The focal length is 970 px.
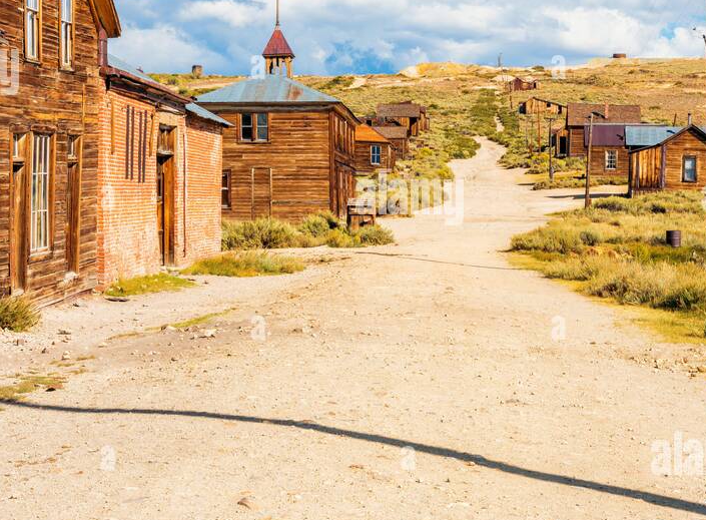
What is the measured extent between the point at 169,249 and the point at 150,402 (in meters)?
15.2

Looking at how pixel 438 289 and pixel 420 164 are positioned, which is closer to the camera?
pixel 438 289

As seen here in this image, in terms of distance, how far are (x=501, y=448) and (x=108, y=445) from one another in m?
3.18

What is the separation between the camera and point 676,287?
18565 millimetres

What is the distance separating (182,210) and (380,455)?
1795 centimetres

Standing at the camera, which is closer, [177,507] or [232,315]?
[177,507]

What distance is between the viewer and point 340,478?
6.96 meters

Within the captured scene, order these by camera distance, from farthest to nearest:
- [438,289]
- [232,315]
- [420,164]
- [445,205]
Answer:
[420,164], [445,205], [438,289], [232,315]

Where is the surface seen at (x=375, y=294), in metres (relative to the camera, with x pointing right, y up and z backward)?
(0.43, -0.65, -18.68)

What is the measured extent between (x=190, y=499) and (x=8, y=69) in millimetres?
10592

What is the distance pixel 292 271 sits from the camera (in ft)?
81.1

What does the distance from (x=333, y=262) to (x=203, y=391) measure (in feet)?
55.3

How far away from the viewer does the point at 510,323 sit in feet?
51.2

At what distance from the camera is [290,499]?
6439 millimetres

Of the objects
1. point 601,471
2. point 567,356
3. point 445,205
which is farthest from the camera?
point 445,205

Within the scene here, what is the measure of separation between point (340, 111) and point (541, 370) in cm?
2629

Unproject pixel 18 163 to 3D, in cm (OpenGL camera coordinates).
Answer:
(-526, 152, -1565)

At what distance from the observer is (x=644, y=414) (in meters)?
9.71

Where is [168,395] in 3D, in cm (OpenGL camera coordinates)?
(-182, -134, -978)

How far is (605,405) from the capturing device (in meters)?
10.0

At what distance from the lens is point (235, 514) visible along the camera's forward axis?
6125 mm

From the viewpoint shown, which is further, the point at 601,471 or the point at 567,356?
the point at 567,356

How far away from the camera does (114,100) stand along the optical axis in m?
19.4
